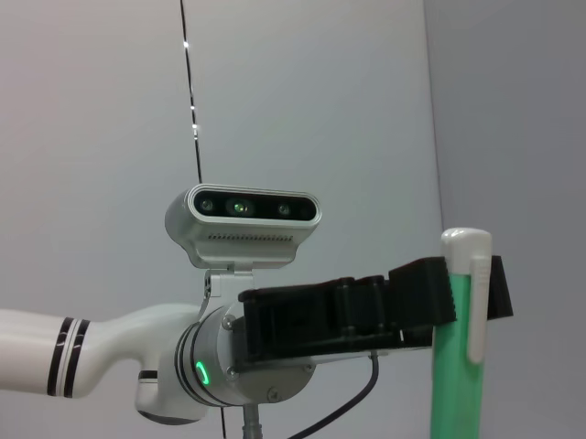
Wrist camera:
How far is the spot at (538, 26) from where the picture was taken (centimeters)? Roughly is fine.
59 cm
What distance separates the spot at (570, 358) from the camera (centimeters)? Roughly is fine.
59 cm
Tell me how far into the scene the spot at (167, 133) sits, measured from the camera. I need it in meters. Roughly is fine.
0.75 m
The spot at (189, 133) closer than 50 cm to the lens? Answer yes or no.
no
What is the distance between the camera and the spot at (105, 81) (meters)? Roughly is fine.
0.73 m
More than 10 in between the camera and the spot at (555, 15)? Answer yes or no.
yes
